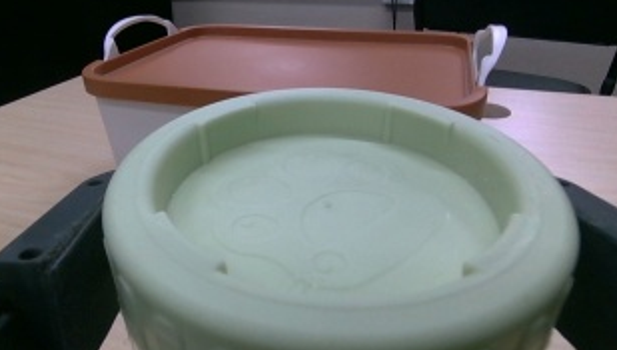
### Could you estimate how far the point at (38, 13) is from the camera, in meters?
About 1.210 meters.

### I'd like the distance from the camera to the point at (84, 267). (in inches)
About 2.8 inches.

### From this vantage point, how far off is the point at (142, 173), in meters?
About 0.076 meters.

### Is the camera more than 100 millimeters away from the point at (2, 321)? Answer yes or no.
No.

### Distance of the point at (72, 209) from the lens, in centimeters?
About 7.4 centimeters.

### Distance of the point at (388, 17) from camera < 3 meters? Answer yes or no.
Yes.

